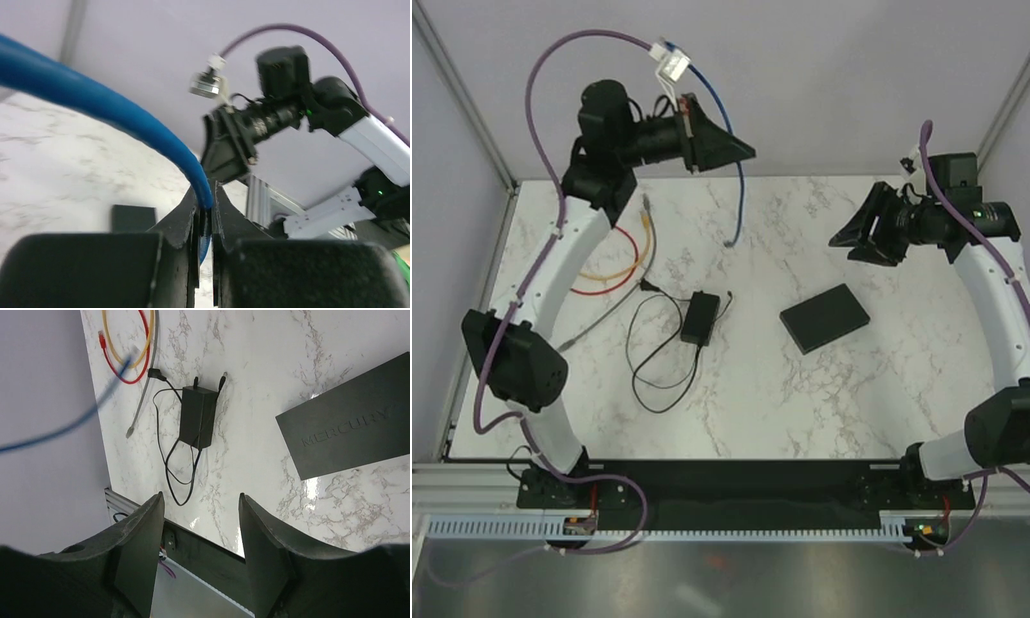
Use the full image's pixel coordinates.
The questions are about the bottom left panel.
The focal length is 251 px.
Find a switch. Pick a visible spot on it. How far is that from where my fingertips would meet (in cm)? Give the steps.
Where the fingertips would meet: at (200, 499), depth ≈ 14.9 cm
Switch: at (349, 419), depth ≈ 29.4 cm
Forward = object depth − fingertip depth = 29.4 − 14.9 = 14.5 cm
Right of the fingertips ≈ 17.4 cm
Down from the fingertips ≈ -7.4 cm
Straight-line distance = √(forward² + right² + down²) = √(14.5² + 17.4² + (-7.4)²) = 23.8 cm
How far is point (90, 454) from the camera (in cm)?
88.1
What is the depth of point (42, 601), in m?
0.04
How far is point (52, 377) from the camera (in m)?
0.75
